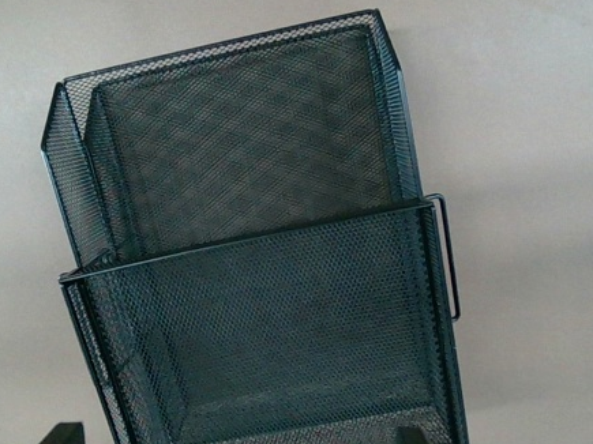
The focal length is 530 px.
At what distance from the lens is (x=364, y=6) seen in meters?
0.456

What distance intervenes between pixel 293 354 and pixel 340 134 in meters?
0.211

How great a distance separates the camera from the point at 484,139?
47.5 centimetres

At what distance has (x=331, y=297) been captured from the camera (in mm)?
493

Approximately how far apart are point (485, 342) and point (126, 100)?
1.326 ft

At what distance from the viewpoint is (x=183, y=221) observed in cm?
48.8

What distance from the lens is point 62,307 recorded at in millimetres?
502

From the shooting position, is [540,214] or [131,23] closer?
[131,23]

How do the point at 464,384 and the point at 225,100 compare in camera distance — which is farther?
the point at 464,384

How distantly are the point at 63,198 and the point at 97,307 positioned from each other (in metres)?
0.080

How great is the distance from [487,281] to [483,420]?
146 mm

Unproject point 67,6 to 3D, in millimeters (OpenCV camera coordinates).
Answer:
(-198, -186, 455)

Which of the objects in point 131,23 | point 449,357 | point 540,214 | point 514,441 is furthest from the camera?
point 514,441

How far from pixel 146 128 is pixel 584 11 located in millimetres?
388

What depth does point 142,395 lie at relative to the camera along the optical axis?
419 mm

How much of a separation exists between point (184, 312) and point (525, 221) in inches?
12.91

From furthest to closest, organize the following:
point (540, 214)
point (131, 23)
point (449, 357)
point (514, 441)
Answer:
point (514, 441) > point (540, 214) > point (131, 23) > point (449, 357)

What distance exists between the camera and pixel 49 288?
19.62 inches

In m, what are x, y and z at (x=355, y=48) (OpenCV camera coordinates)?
(0.050, -0.148, 0.458)

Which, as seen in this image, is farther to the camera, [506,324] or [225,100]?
[506,324]

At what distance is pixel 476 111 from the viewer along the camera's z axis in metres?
0.471

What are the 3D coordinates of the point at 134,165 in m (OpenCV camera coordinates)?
(-0.147, -0.051, 0.477)

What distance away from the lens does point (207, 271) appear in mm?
491
